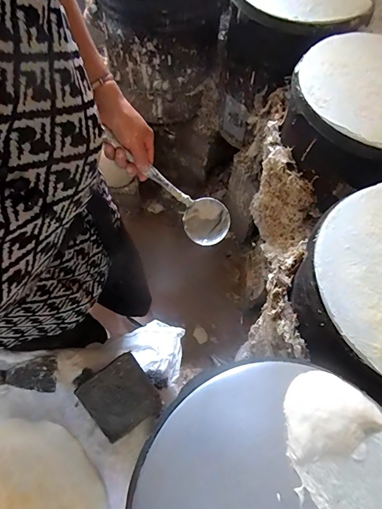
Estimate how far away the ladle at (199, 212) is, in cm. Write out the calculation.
Edge pixels: (104, 138), (231, 220)
Real size: about 28.4 cm
Apparent size = sqrt((231 - 104)^2 + (220 - 138)^2) = 151 px
Focal length: about 350 px
Depth = focal length * real size / apparent size = 350 * 28.4 / 151 = 65.8 cm
